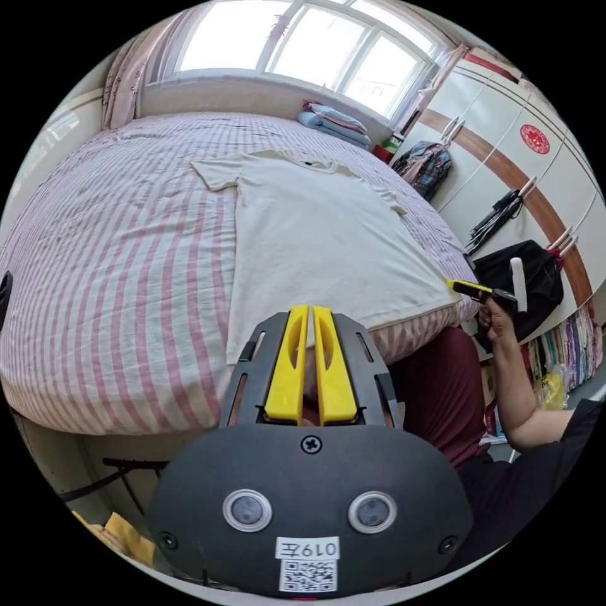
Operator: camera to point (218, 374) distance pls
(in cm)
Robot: Approx. 24.4 centimetres
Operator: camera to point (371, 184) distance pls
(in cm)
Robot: Approx. 85.2 centimetres
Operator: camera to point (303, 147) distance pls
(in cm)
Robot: Approx. 85.6 centimetres
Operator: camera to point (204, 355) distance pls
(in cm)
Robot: Approx. 24.6 centimetres
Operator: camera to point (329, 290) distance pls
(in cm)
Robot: Approx. 35.7 centimetres
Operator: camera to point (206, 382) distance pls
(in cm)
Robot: Approx. 23.4 centimetres
